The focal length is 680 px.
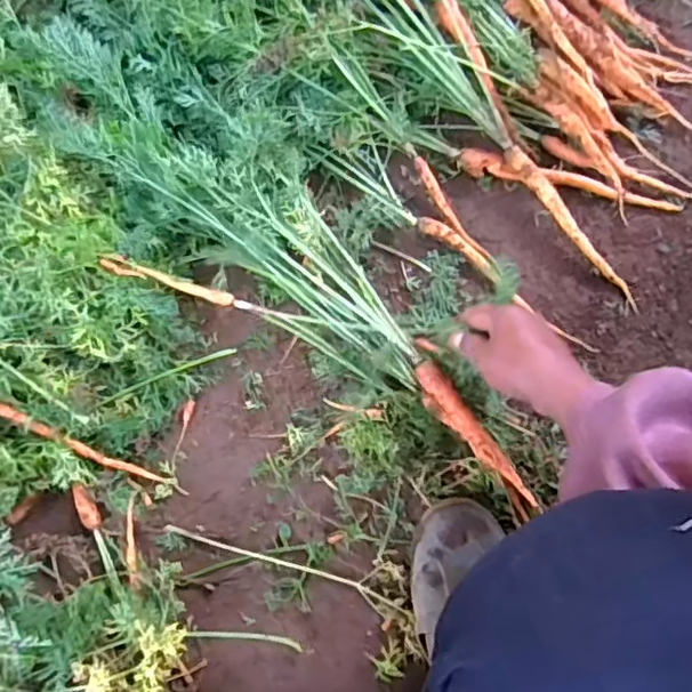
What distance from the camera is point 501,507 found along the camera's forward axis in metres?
0.619

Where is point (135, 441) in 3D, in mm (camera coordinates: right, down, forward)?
(-199, 90, 641)

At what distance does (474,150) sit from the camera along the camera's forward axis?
701mm

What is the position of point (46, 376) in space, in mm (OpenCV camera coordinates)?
(-275, 28, 623)

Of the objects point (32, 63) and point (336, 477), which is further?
point (32, 63)

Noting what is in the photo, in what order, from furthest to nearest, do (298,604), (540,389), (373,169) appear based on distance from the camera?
(373,169)
(298,604)
(540,389)

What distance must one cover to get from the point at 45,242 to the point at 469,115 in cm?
43.6

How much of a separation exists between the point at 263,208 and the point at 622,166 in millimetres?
376

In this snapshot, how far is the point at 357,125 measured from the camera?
68.1 centimetres

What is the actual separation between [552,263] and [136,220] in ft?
1.364

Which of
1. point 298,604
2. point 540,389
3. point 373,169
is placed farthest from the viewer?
point 373,169

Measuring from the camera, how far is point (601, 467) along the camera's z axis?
402 millimetres

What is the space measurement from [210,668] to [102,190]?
458 millimetres

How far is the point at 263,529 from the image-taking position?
2.081ft

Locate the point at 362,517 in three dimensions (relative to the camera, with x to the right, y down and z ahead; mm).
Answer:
(16, 161, 638)

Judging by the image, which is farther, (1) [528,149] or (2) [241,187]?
(1) [528,149]

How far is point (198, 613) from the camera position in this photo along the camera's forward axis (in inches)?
24.51

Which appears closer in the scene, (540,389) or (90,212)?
(540,389)

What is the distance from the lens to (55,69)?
0.667 meters

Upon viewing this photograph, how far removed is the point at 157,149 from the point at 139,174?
2.9cm

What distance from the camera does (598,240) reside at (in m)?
0.702

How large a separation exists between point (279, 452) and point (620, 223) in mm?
419

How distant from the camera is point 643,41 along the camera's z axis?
73.9cm
